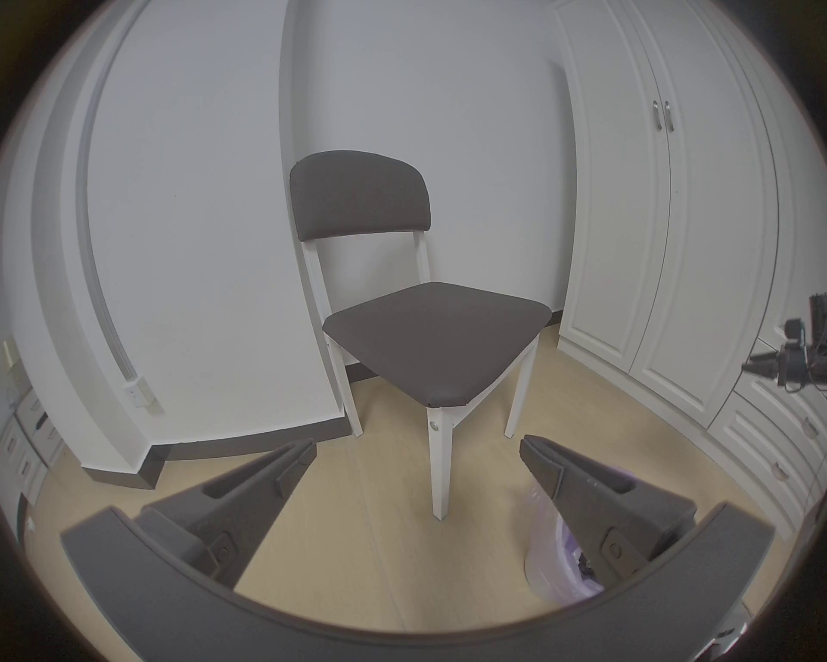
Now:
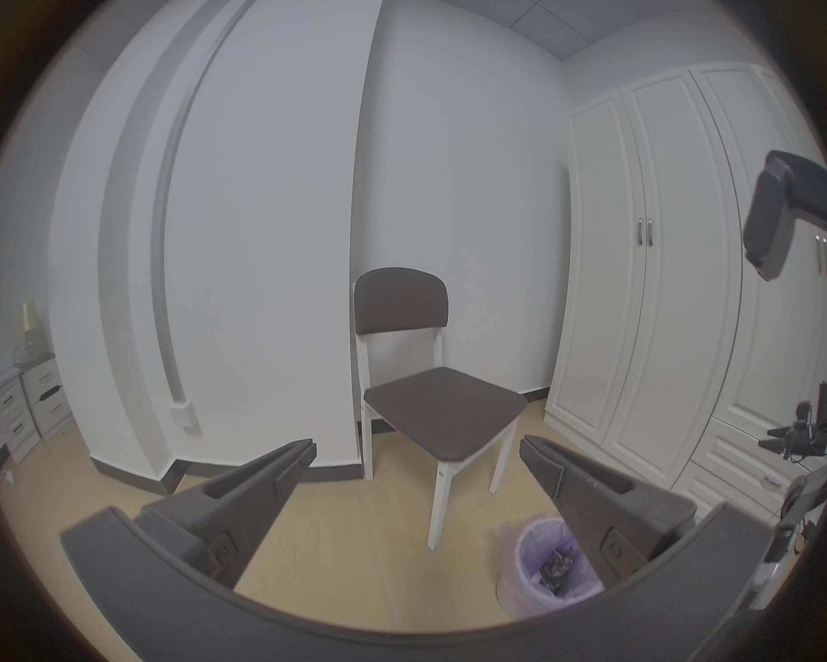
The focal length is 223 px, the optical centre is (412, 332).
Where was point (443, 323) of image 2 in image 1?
[425, 226]
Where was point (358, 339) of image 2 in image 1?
[305, 248]
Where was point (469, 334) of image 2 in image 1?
[463, 246]
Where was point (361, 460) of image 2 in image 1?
[343, 413]
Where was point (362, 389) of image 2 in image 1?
[322, 317]
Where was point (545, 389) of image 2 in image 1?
[558, 313]
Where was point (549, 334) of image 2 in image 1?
[557, 248]
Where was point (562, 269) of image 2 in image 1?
[565, 171]
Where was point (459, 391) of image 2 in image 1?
[454, 304]
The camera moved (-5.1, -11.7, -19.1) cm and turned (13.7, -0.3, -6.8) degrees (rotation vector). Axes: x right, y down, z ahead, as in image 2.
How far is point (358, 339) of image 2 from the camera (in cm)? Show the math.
Match in image 1: (305, 248)
Lens distortion: too large to triangulate
Depth ≈ 66.0 cm
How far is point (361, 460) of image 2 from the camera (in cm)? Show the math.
Match in image 1: (343, 413)
Lens distortion: too large to triangulate
Depth ≈ 77.1 cm
